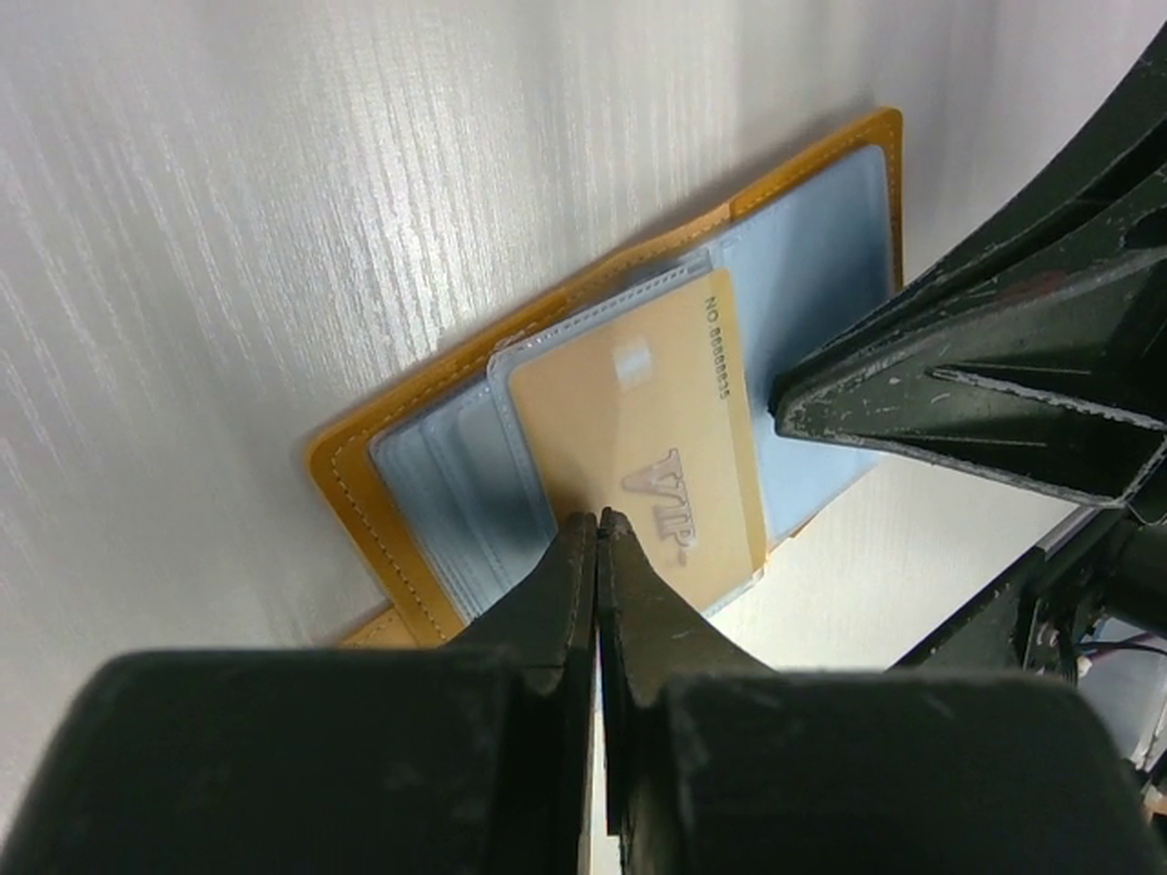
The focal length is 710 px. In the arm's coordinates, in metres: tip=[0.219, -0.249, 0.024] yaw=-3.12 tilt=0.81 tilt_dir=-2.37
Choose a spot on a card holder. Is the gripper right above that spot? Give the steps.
Card holder: at (407, 469)
Going straight down, the gripper lands at: (554, 503)
Gap right in the picture ≈ -0.036 m
Gap up in the picture ≈ 0.020 m
Picture right, in the arm's axes = (cos(yaw), sin(yaw)) = (cos(-3.12), sin(-3.12)) = (-1.000, -0.022)
Picture up, in the arm's axes = (-sin(yaw), cos(yaw)) = (0.022, -1.000)
Move = gap right × picture right + gap up × picture up = -0.036 × (-1.000, -0.022) + 0.020 × (0.022, -1.000) = (0.036, -0.019) m
Target = tip + move = (0.219, -0.249) + (0.036, -0.019) = (0.255, -0.268) m
Length of the move = √(0.036² + (-0.019)²) = 0.041 m
Lined up (within 0.02 m)? 0.041 ≥ 0.02, so no
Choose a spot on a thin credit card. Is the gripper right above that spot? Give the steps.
Thin credit card: at (633, 411)
Going straight down, the gripper lands at: (554, 503)
Gap right in the picture ≈ 0.012 m
Gap up in the picture ≈ 0.023 m
Picture right, in the arm's axes = (cos(yaw), sin(yaw)) = (cos(-3.12), sin(-3.12)) = (-1.000, -0.022)
Picture up, in the arm's axes = (-sin(yaw), cos(yaw)) = (0.022, -1.000)
Move = gap right × picture right + gap up × picture up = 0.012 × (-1.000, -0.022) + 0.023 × (0.022, -1.000) = (-0.011, -0.023) m
Target = tip + move = (0.219, -0.249) + (-0.011, -0.023) = (0.208, -0.272) m
Length of the move = √((-0.011)² + (-0.023)²) = 0.025 m
Lined up (within 0.02 m)? 0.025 ≥ 0.02, so no
